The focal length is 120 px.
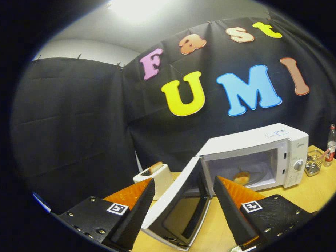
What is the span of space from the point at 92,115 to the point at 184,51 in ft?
2.937

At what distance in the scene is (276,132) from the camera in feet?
1.103

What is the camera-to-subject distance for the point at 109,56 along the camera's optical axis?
143.9cm

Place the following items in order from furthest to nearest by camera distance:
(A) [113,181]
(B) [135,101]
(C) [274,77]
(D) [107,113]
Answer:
1. (B) [135,101]
2. (D) [107,113]
3. (A) [113,181]
4. (C) [274,77]

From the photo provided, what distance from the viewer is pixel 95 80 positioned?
83.3 cm

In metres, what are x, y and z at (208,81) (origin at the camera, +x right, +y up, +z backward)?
(0.251, 0.331, -0.688)

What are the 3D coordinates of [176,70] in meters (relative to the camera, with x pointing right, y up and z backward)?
(0.053, 0.482, -0.807)

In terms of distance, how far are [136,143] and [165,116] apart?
38.9 cm

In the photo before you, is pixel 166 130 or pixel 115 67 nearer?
pixel 166 130

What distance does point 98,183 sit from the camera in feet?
2.145

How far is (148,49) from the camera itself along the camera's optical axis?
95.3cm

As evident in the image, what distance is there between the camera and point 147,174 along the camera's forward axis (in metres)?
0.521

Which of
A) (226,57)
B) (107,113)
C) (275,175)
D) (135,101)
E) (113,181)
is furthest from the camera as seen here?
(135,101)

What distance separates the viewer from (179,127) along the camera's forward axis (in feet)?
2.698

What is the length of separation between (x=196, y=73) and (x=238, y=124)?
0.474m

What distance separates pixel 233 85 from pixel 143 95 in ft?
2.321

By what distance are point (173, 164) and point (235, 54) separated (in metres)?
1.012

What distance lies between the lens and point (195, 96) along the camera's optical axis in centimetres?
75.1

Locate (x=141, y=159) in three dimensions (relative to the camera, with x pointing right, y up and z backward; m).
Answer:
(-0.241, -0.334, -1.001)

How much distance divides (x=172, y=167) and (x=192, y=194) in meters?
0.608

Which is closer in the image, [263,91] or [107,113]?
[263,91]

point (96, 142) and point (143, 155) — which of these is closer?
point (96, 142)

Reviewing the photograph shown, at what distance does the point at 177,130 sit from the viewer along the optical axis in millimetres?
830
